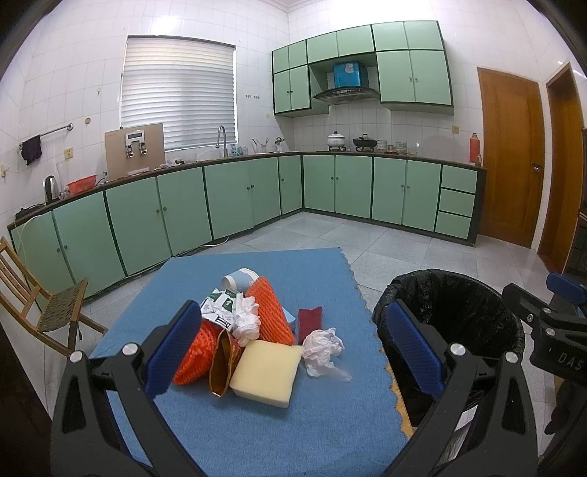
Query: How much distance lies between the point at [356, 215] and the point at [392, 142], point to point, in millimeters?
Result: 945 mm
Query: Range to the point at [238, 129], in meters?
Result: 2.509 m
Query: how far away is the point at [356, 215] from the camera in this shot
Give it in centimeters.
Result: 253.3 cm
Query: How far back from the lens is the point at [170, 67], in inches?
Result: 61.6 in
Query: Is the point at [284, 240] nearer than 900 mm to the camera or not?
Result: No
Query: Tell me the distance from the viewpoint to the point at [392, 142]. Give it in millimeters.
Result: 2172 mm
